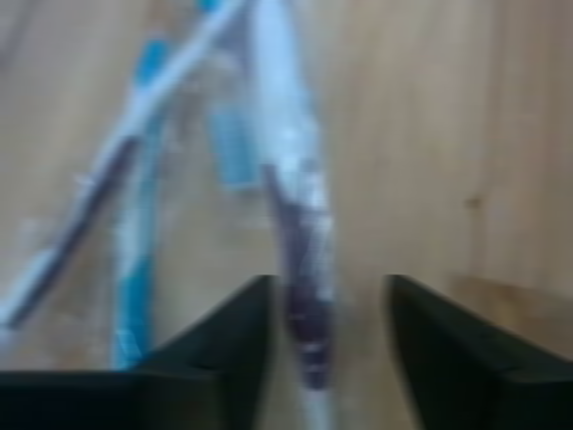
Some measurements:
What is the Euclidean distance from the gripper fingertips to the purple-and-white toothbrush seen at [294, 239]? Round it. About 2 centimetres.
